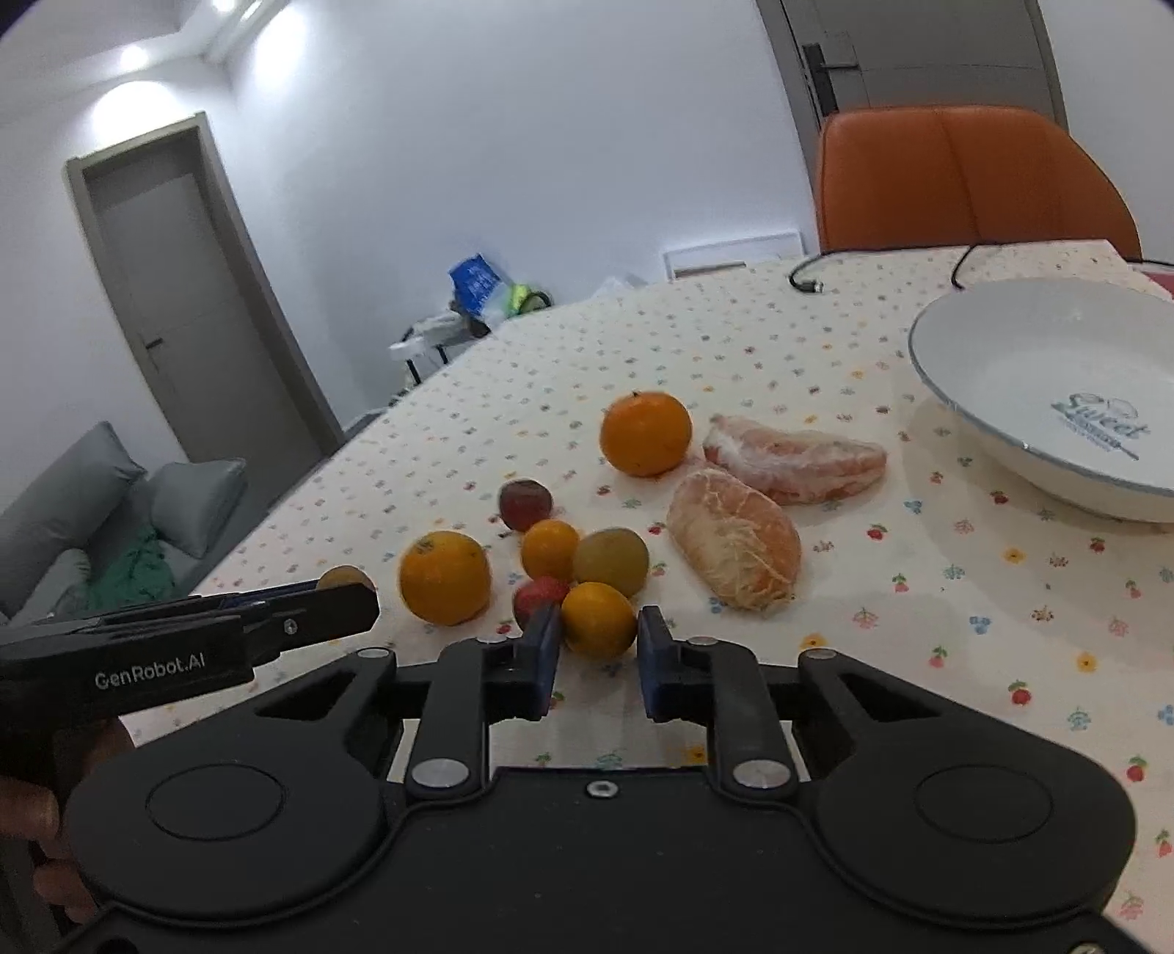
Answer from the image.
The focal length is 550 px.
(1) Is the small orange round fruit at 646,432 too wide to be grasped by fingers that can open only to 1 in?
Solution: Yes.
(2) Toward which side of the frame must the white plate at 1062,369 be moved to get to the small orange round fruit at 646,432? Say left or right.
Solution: left
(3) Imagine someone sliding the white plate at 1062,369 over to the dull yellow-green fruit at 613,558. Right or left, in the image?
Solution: left
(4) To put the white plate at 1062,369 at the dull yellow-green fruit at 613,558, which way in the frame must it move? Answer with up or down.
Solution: down
